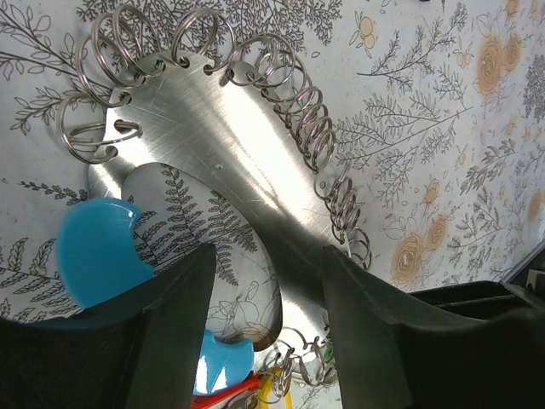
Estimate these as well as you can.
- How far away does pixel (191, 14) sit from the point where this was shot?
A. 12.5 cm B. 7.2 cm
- A.
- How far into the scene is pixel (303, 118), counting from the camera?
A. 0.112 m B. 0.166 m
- B.
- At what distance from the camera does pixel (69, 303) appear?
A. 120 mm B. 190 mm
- A.
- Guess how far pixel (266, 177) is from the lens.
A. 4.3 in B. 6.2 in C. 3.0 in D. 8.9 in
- B.
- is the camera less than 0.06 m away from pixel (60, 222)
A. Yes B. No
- B.
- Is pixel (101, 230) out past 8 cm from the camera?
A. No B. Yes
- B.
